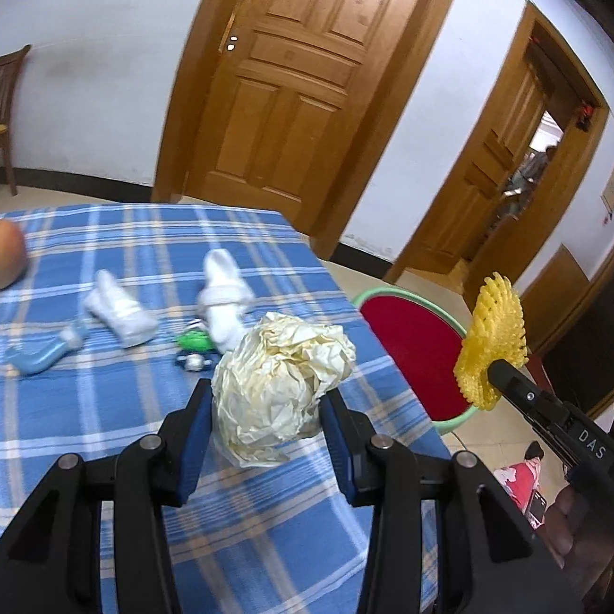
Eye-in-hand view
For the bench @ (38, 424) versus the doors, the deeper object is the doors.
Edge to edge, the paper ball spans 41mm.
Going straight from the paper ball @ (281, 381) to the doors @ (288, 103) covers 1505mm.
